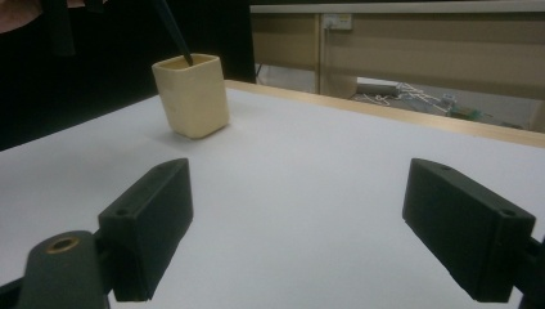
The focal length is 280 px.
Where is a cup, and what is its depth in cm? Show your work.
Pixel: (192, 94)
Endpoints: (162, 104), (225, 86)
Span in pixels = sqrt((225 - 162)^2 + (104 - 86)^2) = 66 px
Actual span ≈ 9.9 cm
Depth = focal length * actual span / span in pixels = 280 * 9.9 / 66 = 42.0 cm
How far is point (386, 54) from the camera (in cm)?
148.6
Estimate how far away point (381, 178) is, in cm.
31.9
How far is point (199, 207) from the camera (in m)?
0.30
